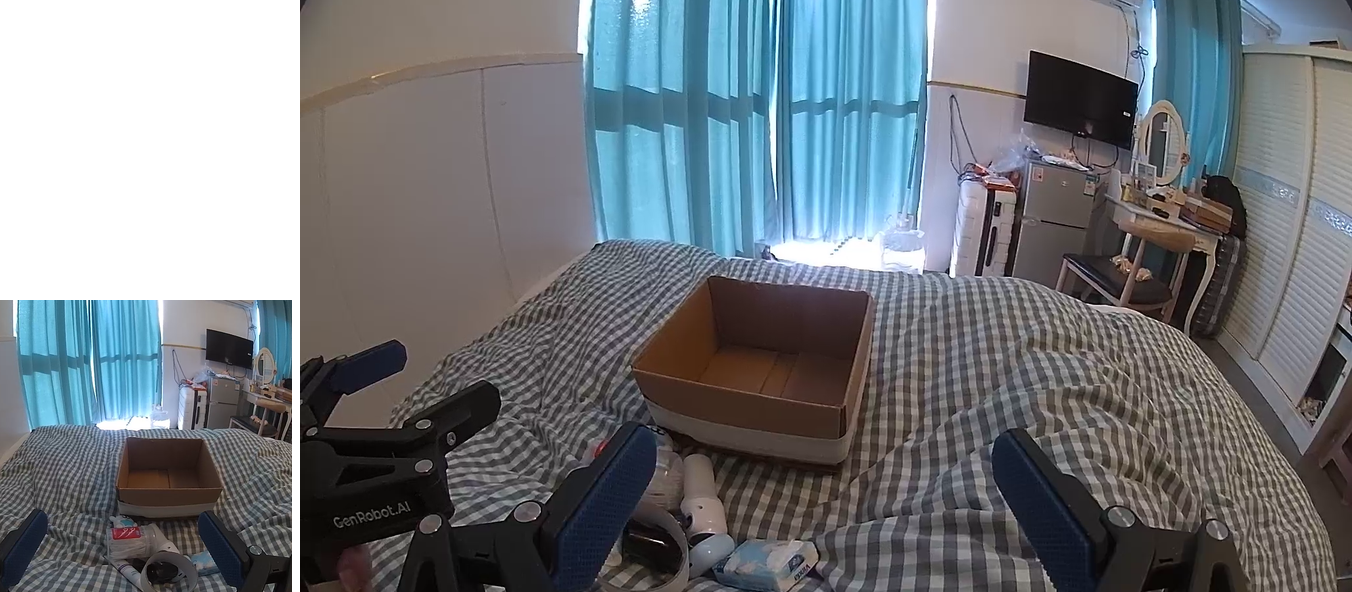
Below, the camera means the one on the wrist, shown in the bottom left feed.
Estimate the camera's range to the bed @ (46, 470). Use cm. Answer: The depth is 50.3 centimetres.
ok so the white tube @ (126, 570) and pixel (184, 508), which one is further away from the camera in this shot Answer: Pixel (184, 508), I'd say.
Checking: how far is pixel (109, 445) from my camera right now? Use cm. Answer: The camera is 67.9 centimetres from pixel (109, 445).
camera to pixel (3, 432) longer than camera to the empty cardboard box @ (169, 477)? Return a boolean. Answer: true
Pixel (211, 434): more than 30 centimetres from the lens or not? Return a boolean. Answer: true
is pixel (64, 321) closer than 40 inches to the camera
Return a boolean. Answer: false
